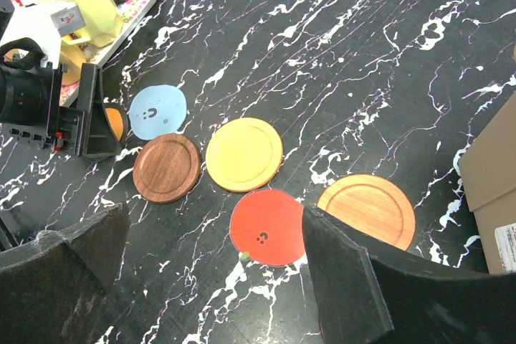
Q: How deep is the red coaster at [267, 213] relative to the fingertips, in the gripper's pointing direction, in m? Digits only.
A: 0.097
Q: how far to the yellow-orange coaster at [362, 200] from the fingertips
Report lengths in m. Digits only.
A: 0.205
